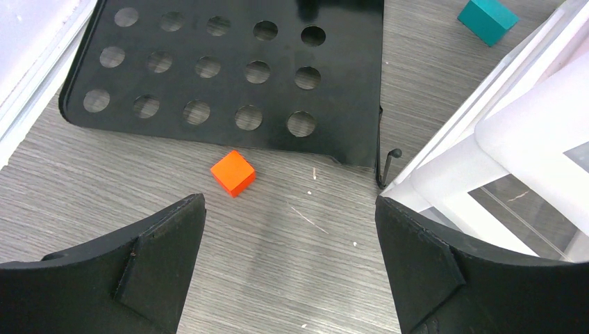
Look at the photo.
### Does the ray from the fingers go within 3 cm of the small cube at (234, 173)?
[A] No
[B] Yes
A

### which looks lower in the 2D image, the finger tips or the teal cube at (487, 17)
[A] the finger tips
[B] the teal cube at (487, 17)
A

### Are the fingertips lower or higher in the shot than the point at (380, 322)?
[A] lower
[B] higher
B

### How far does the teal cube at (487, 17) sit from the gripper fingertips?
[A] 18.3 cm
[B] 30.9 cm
B

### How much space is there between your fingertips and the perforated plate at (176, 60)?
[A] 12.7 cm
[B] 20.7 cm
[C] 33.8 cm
B

